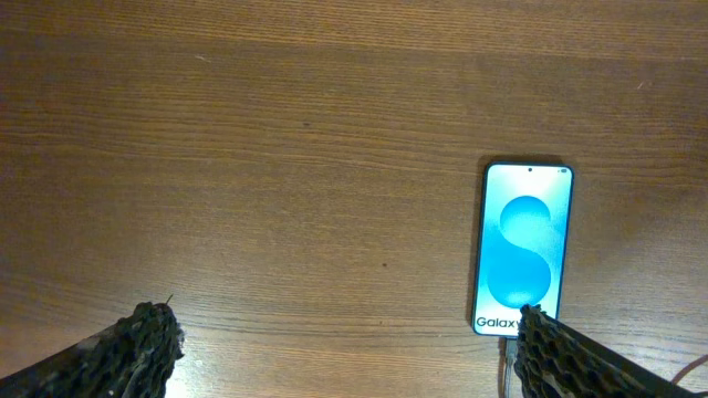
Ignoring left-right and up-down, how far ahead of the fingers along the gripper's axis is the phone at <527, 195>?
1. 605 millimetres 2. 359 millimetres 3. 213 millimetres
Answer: 3.
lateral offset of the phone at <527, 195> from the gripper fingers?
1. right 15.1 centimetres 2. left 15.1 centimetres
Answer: 1.
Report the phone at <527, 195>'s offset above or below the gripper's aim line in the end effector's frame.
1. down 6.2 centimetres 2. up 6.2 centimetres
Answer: 1.
